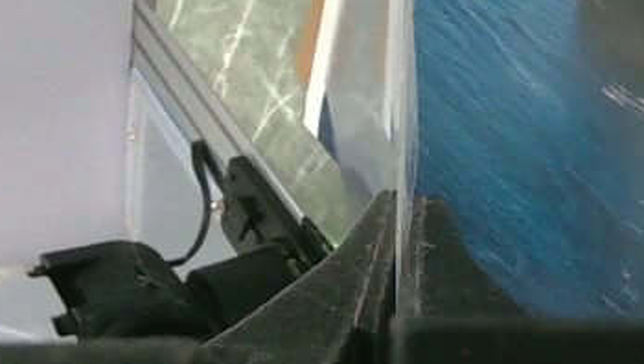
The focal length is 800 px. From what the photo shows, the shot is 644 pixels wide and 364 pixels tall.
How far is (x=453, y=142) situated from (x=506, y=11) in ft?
0.23

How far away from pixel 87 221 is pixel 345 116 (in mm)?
460

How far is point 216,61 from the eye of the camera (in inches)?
22.54

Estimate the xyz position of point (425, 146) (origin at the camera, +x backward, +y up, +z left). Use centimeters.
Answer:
(-37.5, 1.7, -5.0)

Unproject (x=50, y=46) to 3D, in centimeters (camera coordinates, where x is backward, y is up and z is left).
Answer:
(-66.4, 10.9, 21.2)

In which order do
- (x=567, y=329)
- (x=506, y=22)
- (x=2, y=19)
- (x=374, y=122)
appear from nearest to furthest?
(x=567, y=329), (x=506, y=22), (x=374, y=122), (x=2, y=19)

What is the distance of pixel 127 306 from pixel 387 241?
0.33 m

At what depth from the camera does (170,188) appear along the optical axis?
27.10 inches

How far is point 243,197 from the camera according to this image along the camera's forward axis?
54.6 cm

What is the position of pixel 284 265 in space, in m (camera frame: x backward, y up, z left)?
(-0.497, -0.050, 0.021)

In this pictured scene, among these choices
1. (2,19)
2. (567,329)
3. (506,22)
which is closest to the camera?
(567,329)

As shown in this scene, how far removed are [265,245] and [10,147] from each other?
0.997 feet

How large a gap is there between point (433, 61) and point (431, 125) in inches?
1.22

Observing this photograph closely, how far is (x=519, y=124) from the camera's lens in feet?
1.04

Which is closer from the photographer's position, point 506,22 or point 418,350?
point 418,350

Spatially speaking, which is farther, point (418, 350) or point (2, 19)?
point (2, 19)

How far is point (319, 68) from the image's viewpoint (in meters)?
0.45

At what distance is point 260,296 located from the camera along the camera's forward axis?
0.47m

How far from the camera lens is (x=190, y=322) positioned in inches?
17.24

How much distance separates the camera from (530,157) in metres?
0.32

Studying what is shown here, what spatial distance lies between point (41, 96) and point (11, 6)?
0.09m

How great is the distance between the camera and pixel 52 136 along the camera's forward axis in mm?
726
